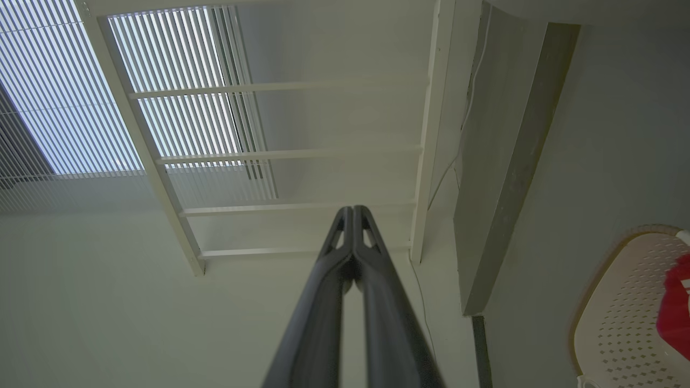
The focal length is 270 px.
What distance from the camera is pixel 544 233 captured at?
58.4 centimetres

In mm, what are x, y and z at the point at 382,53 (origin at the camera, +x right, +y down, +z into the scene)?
(120, -447, 838)

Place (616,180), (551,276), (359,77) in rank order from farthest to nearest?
1. (359,77)
2. (551,276)
3. (616,180)

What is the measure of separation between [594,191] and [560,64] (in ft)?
0.828

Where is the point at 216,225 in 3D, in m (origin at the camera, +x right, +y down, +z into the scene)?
(-0.504, 0.127, 1.038)

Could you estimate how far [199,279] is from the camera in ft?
3.329

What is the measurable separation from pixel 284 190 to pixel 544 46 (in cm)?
87.0

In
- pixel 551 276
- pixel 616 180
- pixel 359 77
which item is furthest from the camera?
pixel 359 77

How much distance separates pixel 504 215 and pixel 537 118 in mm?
272

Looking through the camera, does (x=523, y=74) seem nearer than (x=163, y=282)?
Yes

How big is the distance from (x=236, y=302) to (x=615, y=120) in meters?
1.155

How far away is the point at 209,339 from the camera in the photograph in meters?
0.952

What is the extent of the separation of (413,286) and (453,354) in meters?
0.281

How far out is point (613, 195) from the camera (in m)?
0.423

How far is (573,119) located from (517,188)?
220 millimetres

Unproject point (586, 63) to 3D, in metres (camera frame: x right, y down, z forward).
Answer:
(0.425, -0.230, 0.445)

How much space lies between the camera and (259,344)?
95.0cm

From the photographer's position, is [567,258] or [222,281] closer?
[567,258]

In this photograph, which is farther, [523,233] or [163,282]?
[163,282]

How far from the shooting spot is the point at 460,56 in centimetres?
75.5

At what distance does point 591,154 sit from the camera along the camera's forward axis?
457mm

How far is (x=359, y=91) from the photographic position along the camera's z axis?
88.4cm

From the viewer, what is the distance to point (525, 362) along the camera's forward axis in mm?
676
